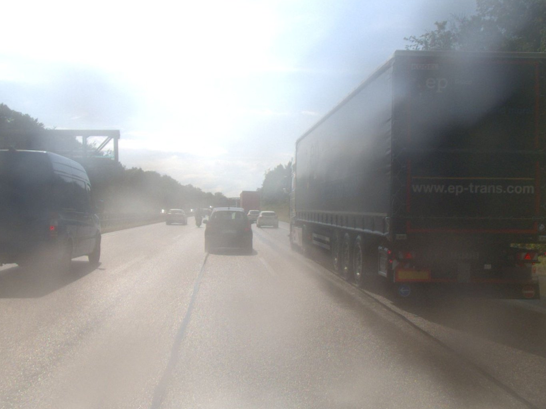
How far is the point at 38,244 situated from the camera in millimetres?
12325

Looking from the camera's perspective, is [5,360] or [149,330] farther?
[149,330]

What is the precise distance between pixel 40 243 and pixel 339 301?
5869mm

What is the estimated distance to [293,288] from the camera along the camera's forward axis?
1304 centimetres

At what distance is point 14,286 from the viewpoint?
12453mm

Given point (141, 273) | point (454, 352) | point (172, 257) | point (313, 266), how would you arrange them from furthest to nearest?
1. point (172, 257)
2. point (313, 266)
3. point (141, 273)
4. point (454, 352)

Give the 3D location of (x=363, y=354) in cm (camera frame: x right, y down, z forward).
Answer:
(97, 155, 702)

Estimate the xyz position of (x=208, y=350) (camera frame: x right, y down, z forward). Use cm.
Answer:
(-72, 156, 718)

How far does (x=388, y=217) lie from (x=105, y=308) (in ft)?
15.7

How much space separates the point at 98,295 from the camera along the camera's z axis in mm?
11348

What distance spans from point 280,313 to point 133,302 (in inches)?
104

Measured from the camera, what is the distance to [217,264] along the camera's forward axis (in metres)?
18.7

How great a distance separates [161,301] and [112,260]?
8.85m

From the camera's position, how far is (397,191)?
10.4 meters

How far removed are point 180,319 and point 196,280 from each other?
5238 millimetres

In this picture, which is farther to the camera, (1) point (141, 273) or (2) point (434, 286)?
(1) point (141, 273)

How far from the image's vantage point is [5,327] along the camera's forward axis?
830 cm

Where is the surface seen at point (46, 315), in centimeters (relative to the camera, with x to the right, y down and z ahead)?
(-329, 154, 919)

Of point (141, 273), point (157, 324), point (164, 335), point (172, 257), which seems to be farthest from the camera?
point (172, 257)

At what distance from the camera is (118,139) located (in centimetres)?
5539

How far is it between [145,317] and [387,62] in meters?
5.63

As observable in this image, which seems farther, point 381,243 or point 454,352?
point 381,243

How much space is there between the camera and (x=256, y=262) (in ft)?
63.8
